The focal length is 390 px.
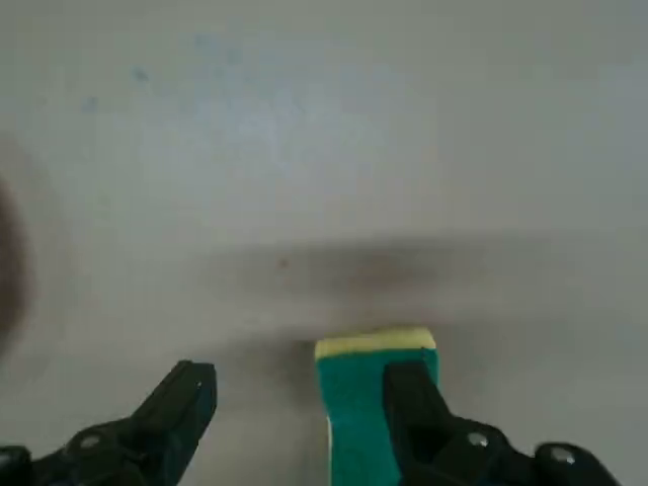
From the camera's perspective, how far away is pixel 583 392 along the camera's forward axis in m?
0.243

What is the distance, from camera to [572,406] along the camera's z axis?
244 mm

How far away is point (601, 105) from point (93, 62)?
29.3 centimetres

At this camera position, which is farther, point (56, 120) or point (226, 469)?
point (226, 469)

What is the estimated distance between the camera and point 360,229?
23.3cm

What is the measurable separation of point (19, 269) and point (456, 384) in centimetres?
28.0

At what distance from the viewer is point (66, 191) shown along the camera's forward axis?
0.233 m

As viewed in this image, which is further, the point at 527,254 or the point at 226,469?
the point at 226,469

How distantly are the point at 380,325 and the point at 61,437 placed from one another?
0.721 ft

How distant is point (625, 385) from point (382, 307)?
6.32 inches

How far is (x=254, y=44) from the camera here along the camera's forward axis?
22.1 centimetres

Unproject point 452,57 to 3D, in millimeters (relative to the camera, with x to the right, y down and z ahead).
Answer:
(71, -108, 220)

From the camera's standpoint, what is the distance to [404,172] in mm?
229

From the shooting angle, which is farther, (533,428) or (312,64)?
(533,428)

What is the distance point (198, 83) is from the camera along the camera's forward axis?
0.225 m

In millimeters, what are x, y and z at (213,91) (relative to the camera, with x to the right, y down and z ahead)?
(-66, -90, 225)

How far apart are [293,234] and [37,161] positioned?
159 millimetres

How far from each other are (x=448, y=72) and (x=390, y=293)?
132 millimetres

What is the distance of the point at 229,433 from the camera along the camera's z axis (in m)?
0.250

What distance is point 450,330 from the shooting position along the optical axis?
0.786 feet

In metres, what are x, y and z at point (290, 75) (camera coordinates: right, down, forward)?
(-0.021, -0.098, 0.223)
